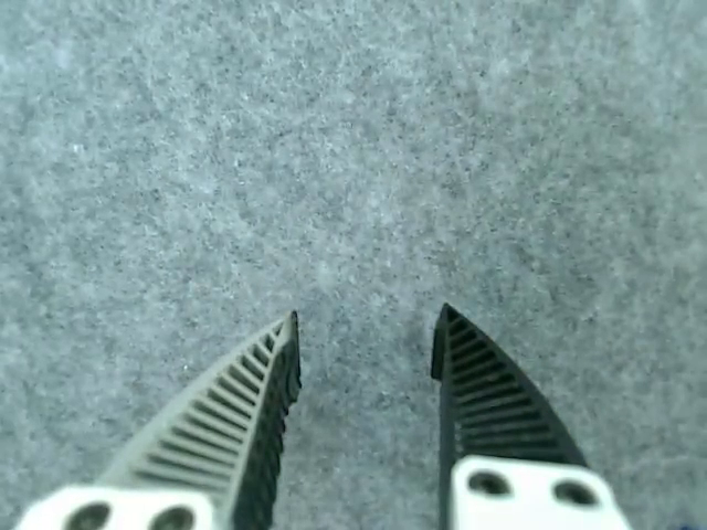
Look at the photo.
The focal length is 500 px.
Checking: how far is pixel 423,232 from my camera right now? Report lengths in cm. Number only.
15.6
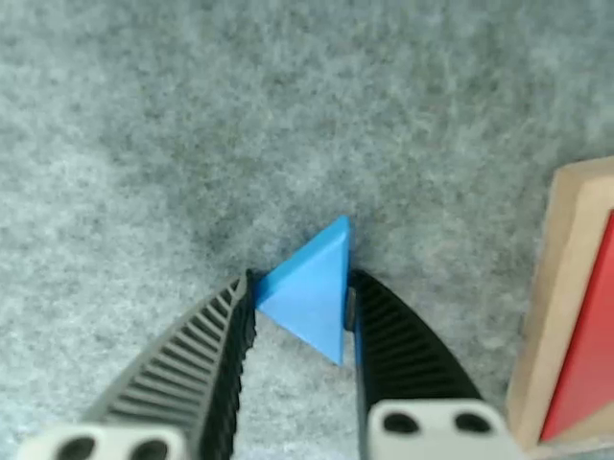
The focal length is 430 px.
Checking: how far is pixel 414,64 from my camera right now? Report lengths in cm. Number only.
8.4
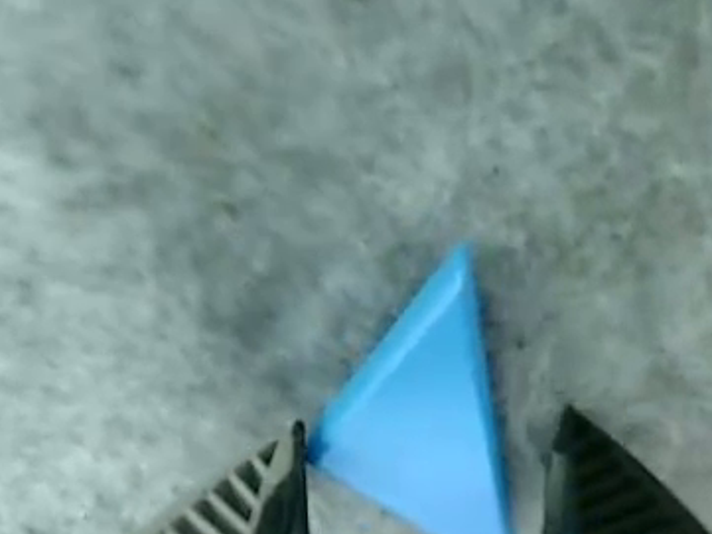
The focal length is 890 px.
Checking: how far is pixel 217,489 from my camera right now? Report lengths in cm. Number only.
10.8
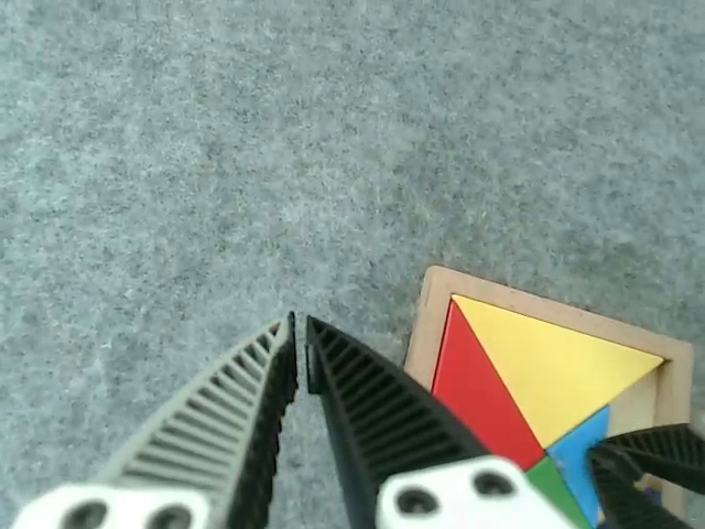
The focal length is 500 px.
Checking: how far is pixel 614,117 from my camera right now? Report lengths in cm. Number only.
24.4
